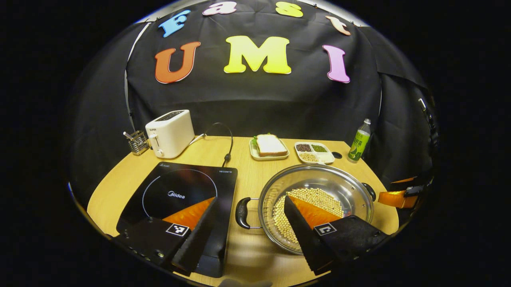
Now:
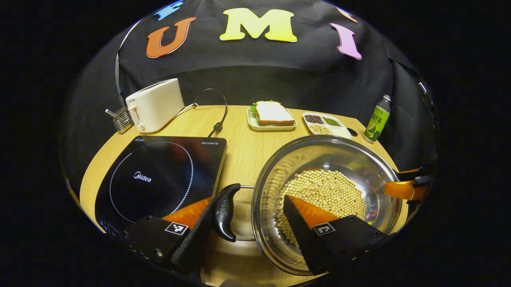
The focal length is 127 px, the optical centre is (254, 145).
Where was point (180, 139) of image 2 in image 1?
[201, 167]
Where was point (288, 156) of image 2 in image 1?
[280, 179]
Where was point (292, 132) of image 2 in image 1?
[285, 160]
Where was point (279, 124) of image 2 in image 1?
[275, 154]
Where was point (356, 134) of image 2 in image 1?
[340, 157]
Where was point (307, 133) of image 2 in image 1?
[297, 160]
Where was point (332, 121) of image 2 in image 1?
[319, 148]
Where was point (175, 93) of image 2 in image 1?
[188, 124]
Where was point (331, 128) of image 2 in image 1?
[318, 154]
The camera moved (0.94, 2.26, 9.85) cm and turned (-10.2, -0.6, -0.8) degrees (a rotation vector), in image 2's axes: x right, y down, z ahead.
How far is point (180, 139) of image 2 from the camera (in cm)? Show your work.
Match in image 1: (201, 167)
Lens distortion: too large to triangulate
Depth by eye: about 22.1 cm
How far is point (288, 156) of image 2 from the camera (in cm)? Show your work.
Match in image 1: (280, 179)
Lens distortion: too large to triangulate
Depth by eye: about 17.6 cm
